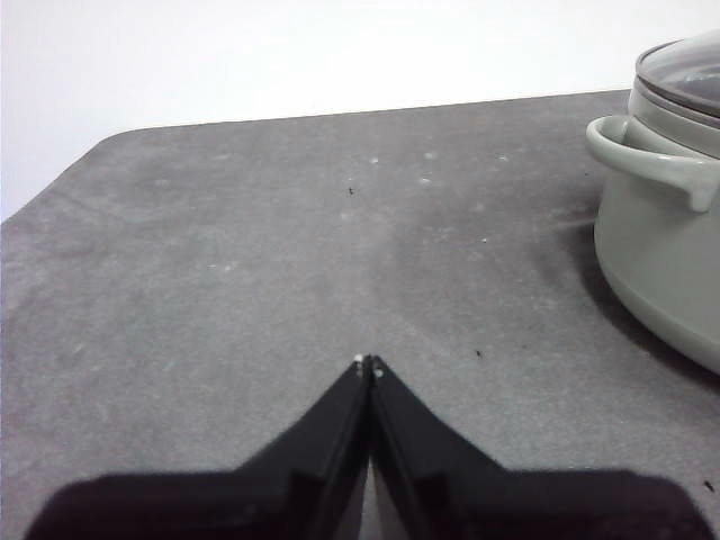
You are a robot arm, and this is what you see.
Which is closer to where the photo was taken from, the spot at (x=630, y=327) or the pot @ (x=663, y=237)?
the pot @ (x=663, y=237)
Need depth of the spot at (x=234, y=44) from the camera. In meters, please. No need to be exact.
0.69 meters
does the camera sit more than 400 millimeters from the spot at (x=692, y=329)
no
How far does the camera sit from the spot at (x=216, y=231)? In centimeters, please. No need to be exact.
46 centimeters
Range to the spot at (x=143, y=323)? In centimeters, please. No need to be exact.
35 centimeters
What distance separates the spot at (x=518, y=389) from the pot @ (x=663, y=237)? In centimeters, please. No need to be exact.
11 centimeters
